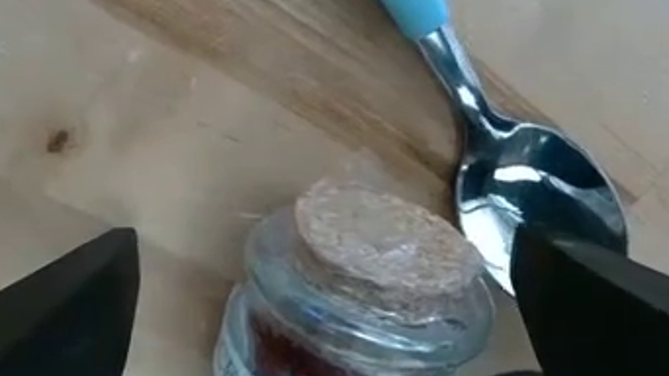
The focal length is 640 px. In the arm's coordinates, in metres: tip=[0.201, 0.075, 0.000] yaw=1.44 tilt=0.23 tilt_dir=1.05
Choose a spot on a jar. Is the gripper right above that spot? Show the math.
Jar: pixel (358, 306)
Spot straight below the gripper: (342, 262)
Error right in the picture ≈ -0.004 m
Error up in the picture ≈ 0.007 m, ignoring height (the point only appears below the landing spot because of the viewpoint)
Picture right, in the arm's axes = (cos(yaw), sin(yaw)) = (cos(1.44), sin(1.44)) = (0.130, 0.991)
Picture up, in the arm's axes = (-sin(yaw), cos(yaw)) = (-0.991, 0.130)
Move = error right × picture right + error up × picture up = -0.004 × (0.130, 0.991) + 0.007 × (-0.991, 0.130) = (-0.007, -0.003) m
New position = tip + move = (0.201, 0.075) + (-0.007, -0.003) = (0.194, 0.072) m
Length of the move = √((-0.007)² + (-0.003)²) = 0.008 m
Lined up (within 0.02 m)? 0.008 < 0.02, so yes
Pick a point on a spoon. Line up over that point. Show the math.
Spoon: pixel (529, 179)
Spot straight below the gripper: (342, 262)
Error right in the picture ≈ 0.042 m
Error up in the picture ≈ 0.005 m
Picture right, in the arm's axes = (cos(yaw), sin(yaw)) = (cos(1.44), sin(1.44)) = (0.130, 0.991)
Picture up, in the arm's axes = (-sin(yaw), cos(yaw)) = (-0.991, 0.130)
Move = error right × picture right + error up × picture up = 0.042 × (0.130, 0.991) + 0.005 × (-0.991, 0.130) = (0.001, 0.042) m
New position = tip + move = (0.201, 0.075) + (0.001, 0.042) = (0.202, 0.117) m
Length of the move = √(0.001² + 0.042²) = 0.042 m
Lined up already (within 0.02 m)? 0.042 ≥ 0.02, so no
